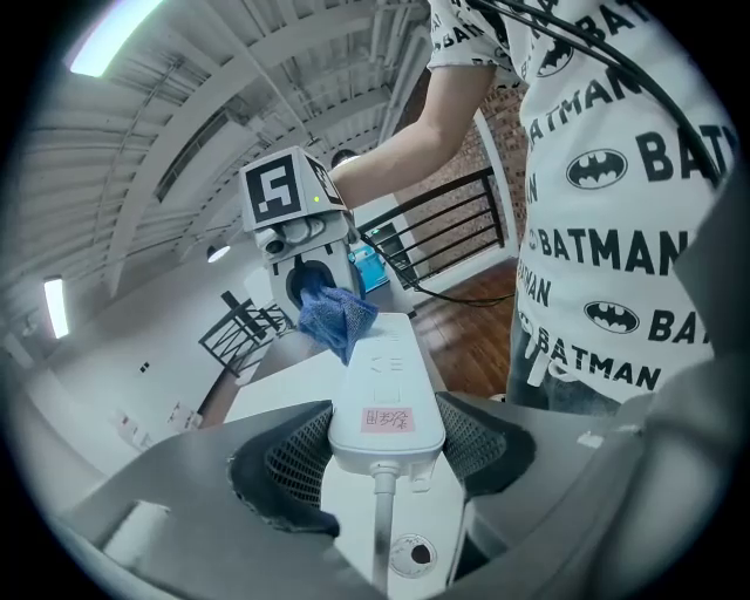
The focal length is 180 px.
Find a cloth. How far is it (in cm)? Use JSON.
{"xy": [334, 318], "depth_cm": 15.3}
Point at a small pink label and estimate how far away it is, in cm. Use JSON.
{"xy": [379, 420], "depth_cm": 8.8}
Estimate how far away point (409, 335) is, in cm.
15.2
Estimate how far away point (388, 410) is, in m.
0.094
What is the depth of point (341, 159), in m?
2.141
